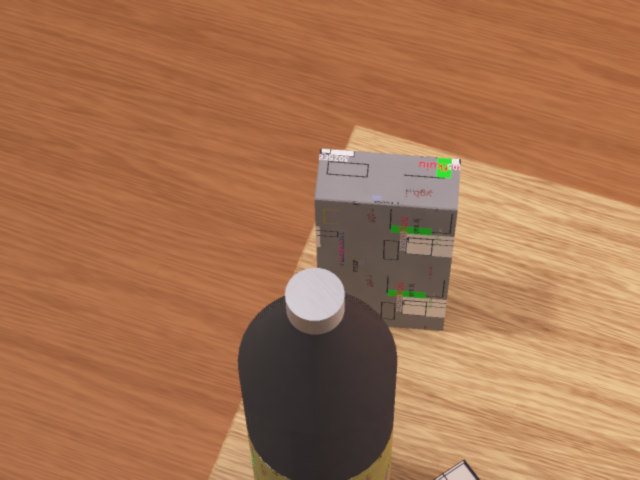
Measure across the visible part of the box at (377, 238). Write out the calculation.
Actual size ≈ 8.9 cm
Edge pixels: (316, 234), (453, 245)
Size in pixels = √((453 − 316)² + (245 − 234)²) = 137 px
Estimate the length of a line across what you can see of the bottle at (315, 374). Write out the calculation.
Actual size ≈ 8.5 cm
Edge pixels: (239, 374), (396, 374)
Size in pixels = 396 − 239 = 157 px
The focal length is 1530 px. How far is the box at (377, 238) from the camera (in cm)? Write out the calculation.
Depth = focal length × actual size / size in pixels = 1530 × 8.9 / 137 = 99.4 cm
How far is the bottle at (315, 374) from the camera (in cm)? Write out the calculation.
Depth = focal length × actual size / size in pixels = 1530 × 8.5 / 157 = 82.8 cm
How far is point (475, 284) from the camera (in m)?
1.129
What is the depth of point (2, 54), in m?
2.342
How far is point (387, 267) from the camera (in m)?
1.033
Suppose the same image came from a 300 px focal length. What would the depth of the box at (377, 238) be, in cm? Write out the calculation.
Depth = focal length × actual size / size in pixels = 300 × 8.9 / 137 = 19.5 cm
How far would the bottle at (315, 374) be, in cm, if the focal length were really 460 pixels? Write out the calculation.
Depth = focal length × actual size / size in pixels = 460 × 8.5 / 157 = 24.9 cm
